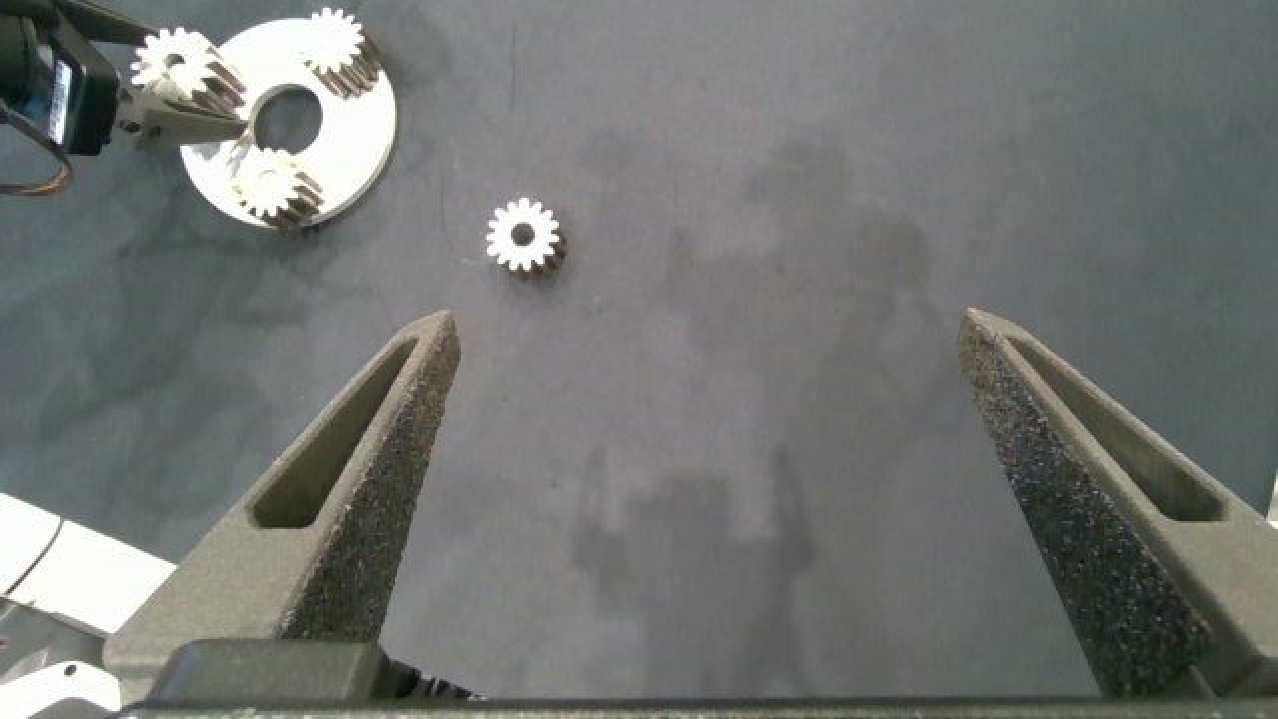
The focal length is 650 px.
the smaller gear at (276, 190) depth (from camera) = 38.4 cm
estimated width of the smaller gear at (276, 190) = 5.6 cm
